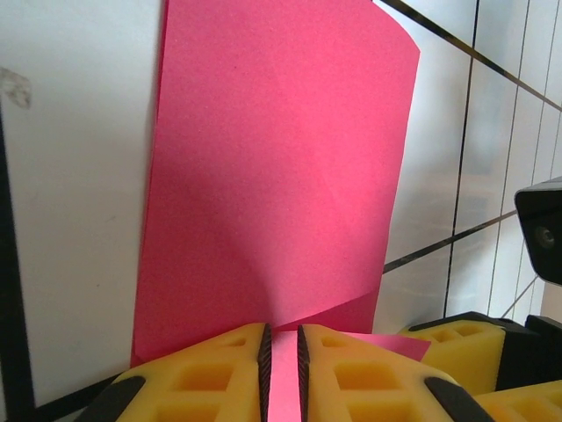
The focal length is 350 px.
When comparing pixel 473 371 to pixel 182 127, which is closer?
pixel 182 127

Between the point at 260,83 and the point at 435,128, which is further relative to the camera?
the point at 435,128

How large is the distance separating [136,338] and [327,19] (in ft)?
0.317

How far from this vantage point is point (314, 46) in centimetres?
9.6

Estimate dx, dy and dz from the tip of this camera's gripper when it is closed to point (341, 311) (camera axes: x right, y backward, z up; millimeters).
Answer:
(21, -30, -1)

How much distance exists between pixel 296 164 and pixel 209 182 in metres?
0.029

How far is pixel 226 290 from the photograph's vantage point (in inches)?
3.42

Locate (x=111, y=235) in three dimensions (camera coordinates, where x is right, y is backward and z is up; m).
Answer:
(-0.032, -0.066, -0.004)

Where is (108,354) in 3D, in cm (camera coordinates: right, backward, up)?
(-3.4, -6.9, -2.8)

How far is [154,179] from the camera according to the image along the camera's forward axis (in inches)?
2.76

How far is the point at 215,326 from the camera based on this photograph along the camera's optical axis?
0.086m

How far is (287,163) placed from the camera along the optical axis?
0.314 ft

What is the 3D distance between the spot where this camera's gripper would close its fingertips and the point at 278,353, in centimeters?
1.2

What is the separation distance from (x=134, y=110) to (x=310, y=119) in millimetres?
50

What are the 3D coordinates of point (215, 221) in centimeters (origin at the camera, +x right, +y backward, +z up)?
(-1.5, -8.2, -0.2)

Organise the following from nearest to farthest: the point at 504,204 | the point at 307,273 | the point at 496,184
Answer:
the point at 307,273 < the point at 496,184 < the point at 504,204

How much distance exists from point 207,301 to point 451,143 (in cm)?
15.2

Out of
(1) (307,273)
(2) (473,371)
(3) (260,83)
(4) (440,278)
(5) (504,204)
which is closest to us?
(3) (260,83)

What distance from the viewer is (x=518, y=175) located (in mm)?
289

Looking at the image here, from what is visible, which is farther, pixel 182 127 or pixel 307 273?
pixel 307 273

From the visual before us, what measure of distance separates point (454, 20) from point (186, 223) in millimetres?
159

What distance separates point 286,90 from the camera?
9.2 cm

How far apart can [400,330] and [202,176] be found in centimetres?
13.1

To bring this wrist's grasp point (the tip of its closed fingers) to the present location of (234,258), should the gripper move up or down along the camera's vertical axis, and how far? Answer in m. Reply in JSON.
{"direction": "up", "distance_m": 0.023}

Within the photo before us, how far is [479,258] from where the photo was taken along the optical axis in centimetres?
24.1

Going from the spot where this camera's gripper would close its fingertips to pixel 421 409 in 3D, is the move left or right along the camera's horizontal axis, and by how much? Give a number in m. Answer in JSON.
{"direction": "right", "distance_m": 0.021}

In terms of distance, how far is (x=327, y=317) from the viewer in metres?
0.119
